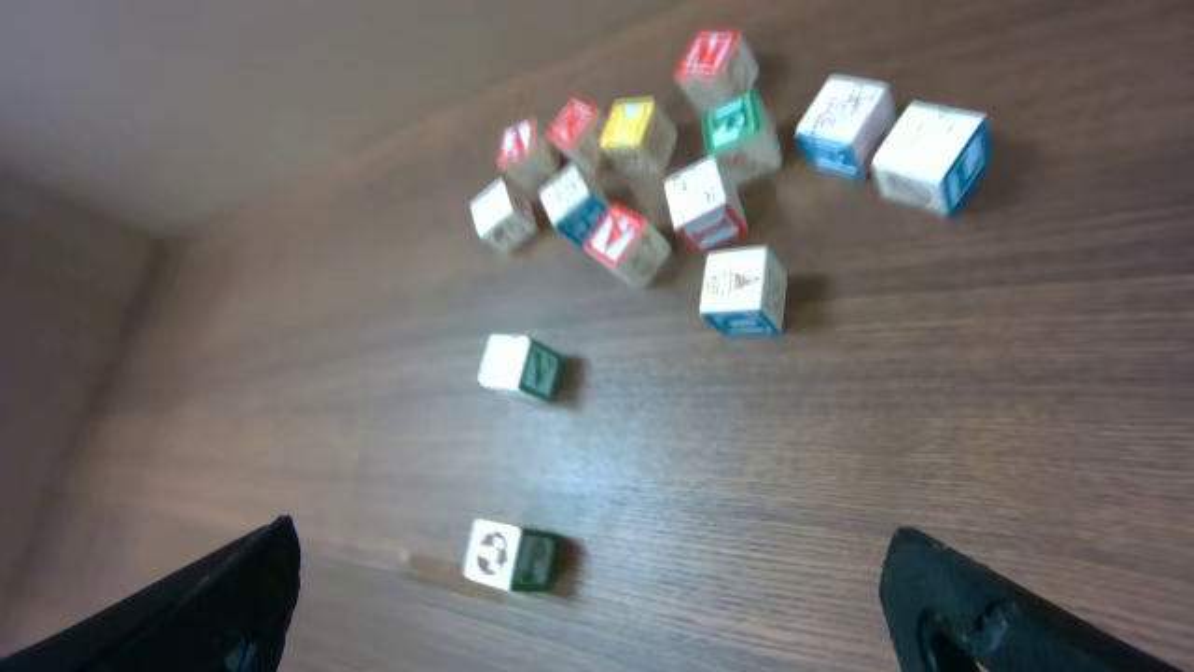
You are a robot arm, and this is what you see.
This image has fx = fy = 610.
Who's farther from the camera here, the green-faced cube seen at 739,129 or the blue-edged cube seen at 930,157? The green-faced cube.
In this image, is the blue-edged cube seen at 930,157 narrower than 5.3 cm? Yes.
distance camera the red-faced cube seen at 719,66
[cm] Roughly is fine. 33 cm.
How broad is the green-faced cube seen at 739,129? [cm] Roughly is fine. 3 cm.
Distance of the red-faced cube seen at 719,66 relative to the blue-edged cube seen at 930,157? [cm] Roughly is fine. 13 cm.
